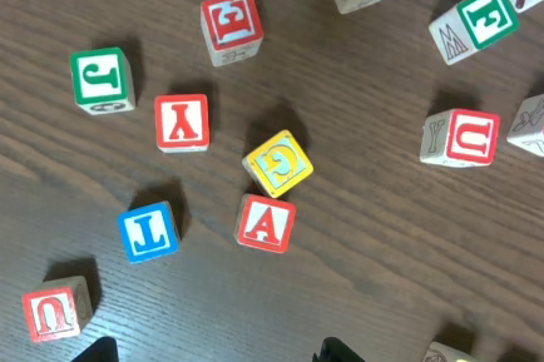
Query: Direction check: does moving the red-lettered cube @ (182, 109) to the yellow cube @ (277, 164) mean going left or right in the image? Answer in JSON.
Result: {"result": "right"}
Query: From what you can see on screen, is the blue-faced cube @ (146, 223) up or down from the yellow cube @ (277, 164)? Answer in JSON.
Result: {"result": "down"}
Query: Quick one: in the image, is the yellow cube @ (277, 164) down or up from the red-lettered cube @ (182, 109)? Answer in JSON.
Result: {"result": "down"}
